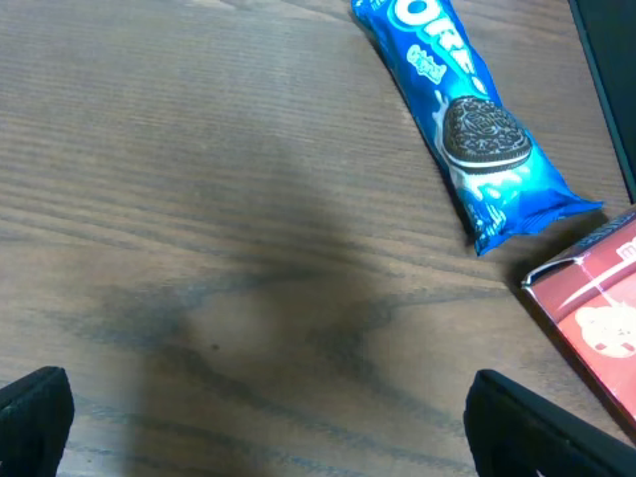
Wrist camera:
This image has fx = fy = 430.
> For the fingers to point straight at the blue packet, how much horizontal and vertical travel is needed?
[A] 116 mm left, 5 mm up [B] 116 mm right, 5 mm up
[B]
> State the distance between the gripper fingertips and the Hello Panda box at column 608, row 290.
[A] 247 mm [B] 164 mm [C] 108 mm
[B]
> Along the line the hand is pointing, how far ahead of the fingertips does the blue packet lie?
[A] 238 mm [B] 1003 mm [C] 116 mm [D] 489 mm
[C]
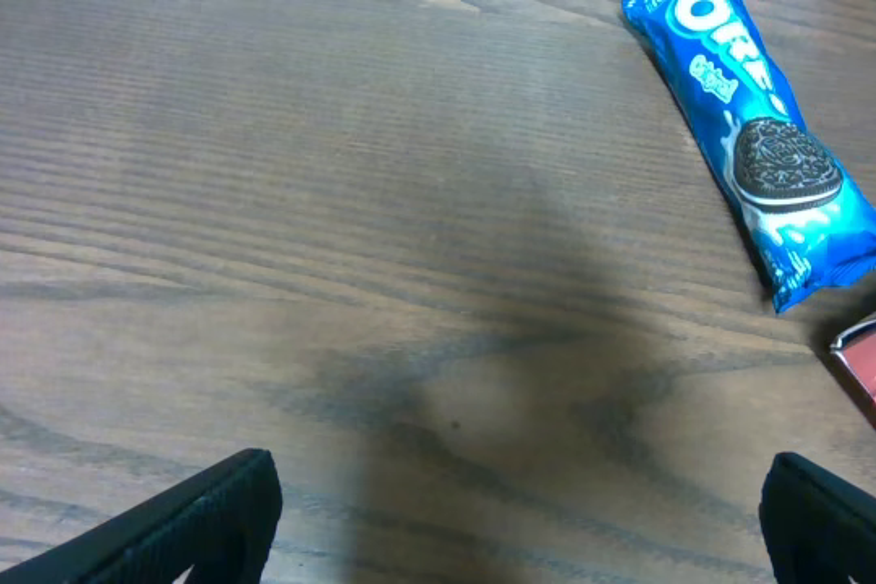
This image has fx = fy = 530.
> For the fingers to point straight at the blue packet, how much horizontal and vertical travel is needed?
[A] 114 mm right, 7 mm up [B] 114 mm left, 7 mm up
[A]
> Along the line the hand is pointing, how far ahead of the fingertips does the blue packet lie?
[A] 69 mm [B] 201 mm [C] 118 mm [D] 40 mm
[C]
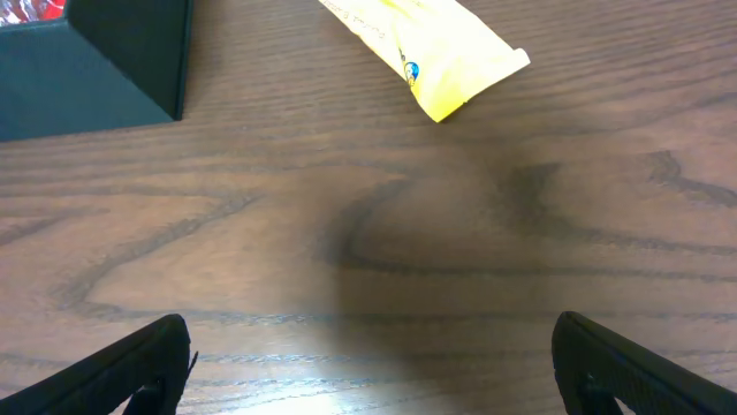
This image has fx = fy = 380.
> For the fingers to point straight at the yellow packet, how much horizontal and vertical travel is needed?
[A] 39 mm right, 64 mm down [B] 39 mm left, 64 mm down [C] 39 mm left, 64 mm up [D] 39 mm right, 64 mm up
[D]
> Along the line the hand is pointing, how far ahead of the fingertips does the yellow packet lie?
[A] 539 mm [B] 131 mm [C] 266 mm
[B]
